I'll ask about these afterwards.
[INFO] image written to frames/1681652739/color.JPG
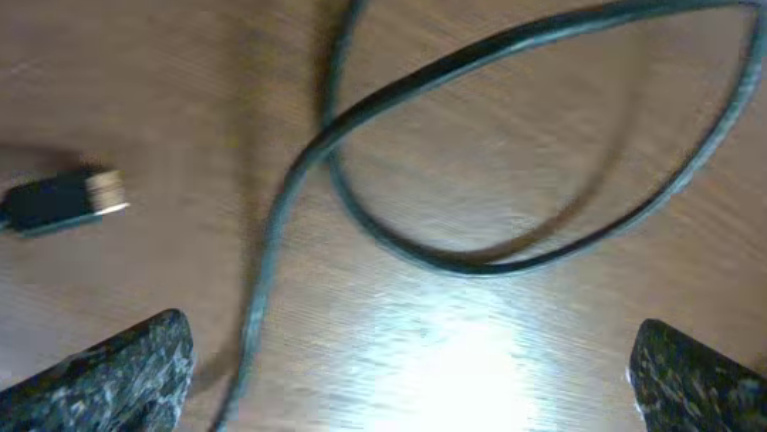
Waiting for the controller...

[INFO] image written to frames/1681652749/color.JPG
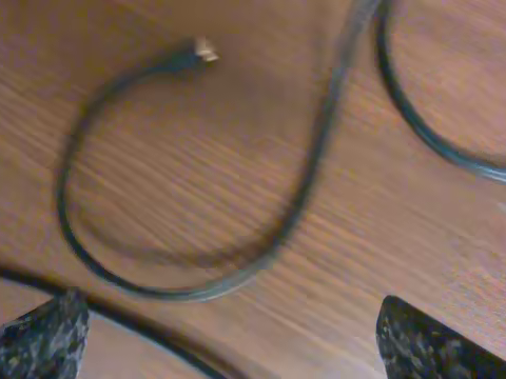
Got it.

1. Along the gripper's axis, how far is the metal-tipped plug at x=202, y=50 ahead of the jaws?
12.7 centimetres
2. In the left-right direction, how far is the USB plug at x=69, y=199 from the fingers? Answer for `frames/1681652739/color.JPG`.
10.7 centimetres left
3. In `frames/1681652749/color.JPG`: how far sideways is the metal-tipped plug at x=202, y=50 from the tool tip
2.0 centimetres left
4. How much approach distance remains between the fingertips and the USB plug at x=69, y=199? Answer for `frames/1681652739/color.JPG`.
5.2 centimetres
